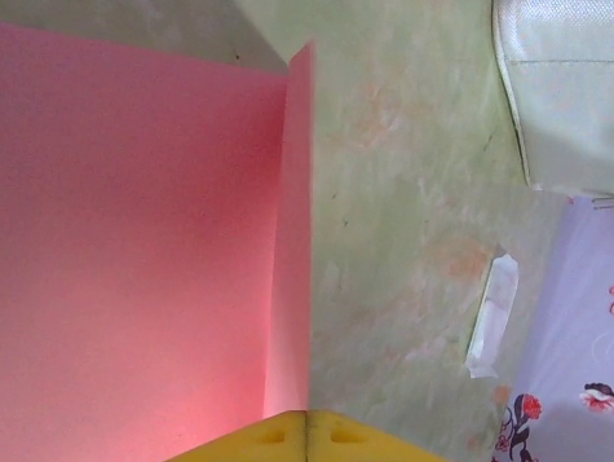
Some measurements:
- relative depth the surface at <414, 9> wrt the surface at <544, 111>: -0.12 metres
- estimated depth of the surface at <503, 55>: 0.32 metres
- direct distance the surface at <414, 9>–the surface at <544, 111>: 0.17 metres
